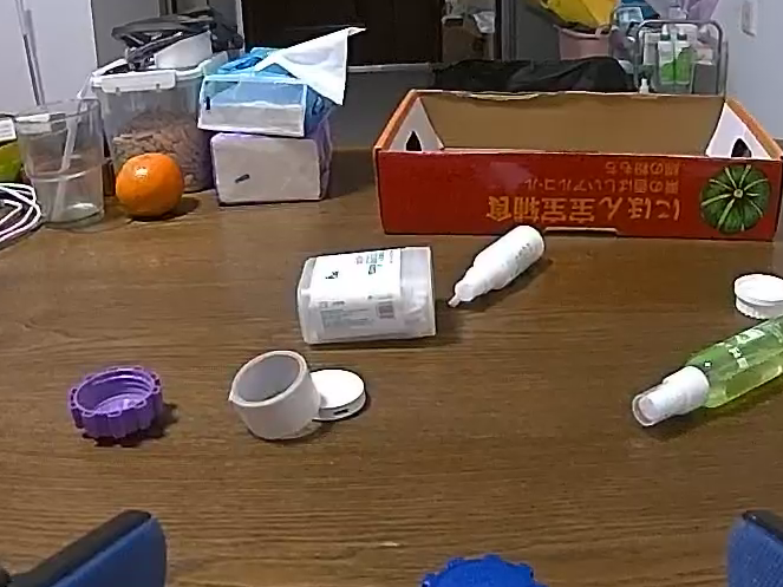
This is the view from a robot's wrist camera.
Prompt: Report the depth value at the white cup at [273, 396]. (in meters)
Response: roughly 0.480 m

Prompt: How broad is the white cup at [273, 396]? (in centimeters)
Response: roughly 4.4 cm

